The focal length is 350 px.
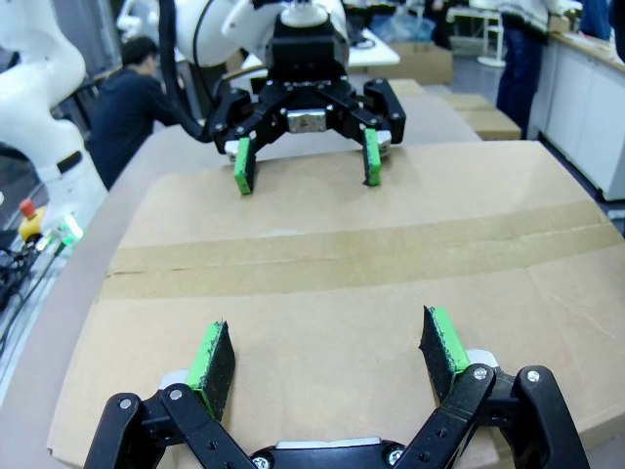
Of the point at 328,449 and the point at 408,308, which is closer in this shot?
the point at 328,449

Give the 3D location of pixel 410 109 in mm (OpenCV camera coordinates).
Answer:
(178, -245, 611)

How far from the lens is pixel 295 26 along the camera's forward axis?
241mm

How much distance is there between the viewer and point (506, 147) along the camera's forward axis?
0.880 ft

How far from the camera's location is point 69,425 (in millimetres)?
122

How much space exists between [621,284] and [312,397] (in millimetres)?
178

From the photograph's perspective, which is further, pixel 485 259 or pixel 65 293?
pixel 65 293

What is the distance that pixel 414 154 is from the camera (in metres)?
0.269

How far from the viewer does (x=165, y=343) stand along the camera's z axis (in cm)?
16.0

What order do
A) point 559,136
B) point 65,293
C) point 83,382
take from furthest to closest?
1. point 559,136
2. point 65,293
3. point 83,382

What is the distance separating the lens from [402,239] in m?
0.197

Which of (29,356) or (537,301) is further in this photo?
(29,356)

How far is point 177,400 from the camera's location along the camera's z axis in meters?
0.088

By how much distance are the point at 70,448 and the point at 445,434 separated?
154 millimetres

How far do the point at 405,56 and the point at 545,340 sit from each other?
10.622ft

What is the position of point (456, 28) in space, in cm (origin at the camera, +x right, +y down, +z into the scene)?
(189.9, -284.5, 388.7)

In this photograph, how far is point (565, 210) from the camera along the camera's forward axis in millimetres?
200

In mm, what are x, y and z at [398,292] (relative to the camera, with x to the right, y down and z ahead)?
(42, 24, 170)

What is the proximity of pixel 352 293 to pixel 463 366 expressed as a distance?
81 millimetres

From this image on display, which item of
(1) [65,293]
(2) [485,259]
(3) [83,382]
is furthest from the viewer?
(1) [65,293]

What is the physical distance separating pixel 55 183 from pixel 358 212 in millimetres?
605

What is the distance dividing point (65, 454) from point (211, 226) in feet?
0.535

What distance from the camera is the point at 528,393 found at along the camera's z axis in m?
0.078
